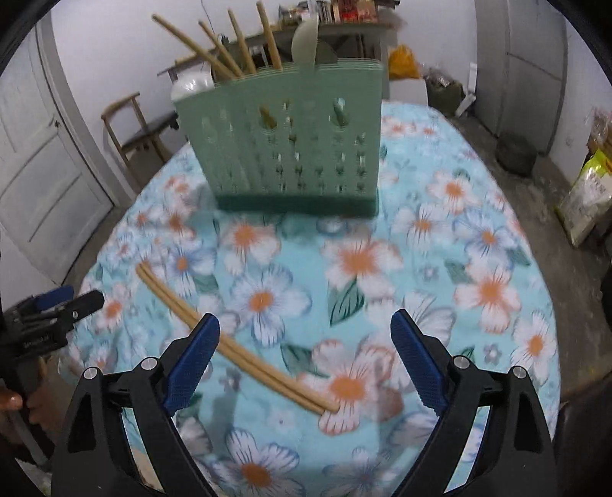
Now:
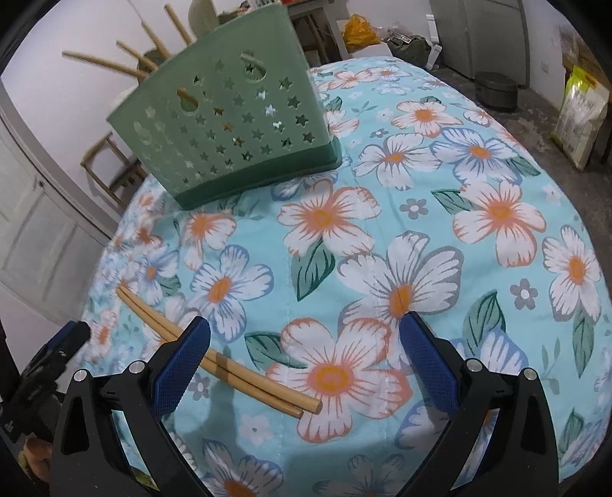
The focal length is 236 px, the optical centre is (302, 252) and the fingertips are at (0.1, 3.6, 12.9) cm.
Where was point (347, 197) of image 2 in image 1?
[380, 249]
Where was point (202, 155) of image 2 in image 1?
[260, 169]
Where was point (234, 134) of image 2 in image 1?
[298, 163]
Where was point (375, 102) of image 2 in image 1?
[415, 162]
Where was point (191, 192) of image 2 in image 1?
[236, 197]
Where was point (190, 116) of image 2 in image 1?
[264, 133]
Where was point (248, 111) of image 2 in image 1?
[319, 149]
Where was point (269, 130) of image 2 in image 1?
[331, 171]
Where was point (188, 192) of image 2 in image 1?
[232, 196]
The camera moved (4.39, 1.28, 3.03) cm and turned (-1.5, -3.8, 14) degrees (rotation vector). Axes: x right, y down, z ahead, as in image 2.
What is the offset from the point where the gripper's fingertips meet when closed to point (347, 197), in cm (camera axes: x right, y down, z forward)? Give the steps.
In image 1: (380, 249)
Lens distortion: small
Corrected for the turn = (380, 249) rotated by (1.5, 3.8, -14) degrees = (394, 222)
Parallax in x = 394 − 347 = 47 px
Pixels from centre = 394 − 302 = 92 px
Depth = (focal length × move right − pixels from centre × move ahead) ÷ parallax = (236 × 4.39 − 92 × 3.03) ÷ 47 = (1036.04 − 278.76) ÷ 47 = 757.28 ÷ 47 = 16.1 cm
Right of the camera ≈ 3.2 cm
Down from the camera ≈ -3.9 cm
From the fingertips = (right, down, depth) − fingertips = (3.2, -3.9, 16.1) − (0.1, 3.6, 12.9) = (3.1, -7.5, 3.2) cm
Between the fingers? no
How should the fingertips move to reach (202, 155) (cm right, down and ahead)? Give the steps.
In image 1: (260, 169)
Lens distortion: too large to triangulate
Estimated depth ≈ 18.2 cm
Right of the camera ≈ -8.9 cm
Down from the camera ≈ -8.7 cm
From the fingertips = (right, down, depth) − fingertips = (-8.9, -8.7, 18.2) − (0.1, 3.6, 12.9) = (-9.0, -12.3, 5.3) cm
Between the fingers? no
